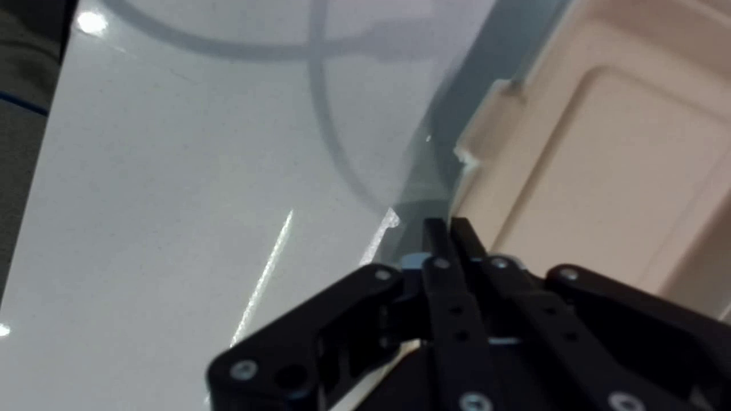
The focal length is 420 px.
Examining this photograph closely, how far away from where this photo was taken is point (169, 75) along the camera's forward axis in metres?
0.159

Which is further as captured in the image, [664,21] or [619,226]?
[619,226]

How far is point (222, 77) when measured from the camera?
6.35 inches

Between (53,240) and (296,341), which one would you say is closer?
(296,341)

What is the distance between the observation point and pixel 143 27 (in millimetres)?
152

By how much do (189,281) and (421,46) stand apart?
0.143m

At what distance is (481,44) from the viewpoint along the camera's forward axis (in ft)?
0.548

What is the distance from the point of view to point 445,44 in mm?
165

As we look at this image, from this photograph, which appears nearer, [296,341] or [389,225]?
[296,341]

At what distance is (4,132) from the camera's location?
87.2cm

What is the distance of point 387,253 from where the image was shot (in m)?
0.197

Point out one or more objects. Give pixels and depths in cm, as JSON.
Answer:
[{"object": "food pack", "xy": [622, 172], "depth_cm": 19.7}]

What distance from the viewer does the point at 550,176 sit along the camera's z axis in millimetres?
195

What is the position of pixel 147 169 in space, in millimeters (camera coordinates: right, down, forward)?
(-90, -15, 170)

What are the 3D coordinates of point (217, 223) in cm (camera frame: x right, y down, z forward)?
(-6.6, 0.7, 18.2)

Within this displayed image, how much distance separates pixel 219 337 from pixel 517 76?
18.1 cm

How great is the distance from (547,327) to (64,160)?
0.594 feet
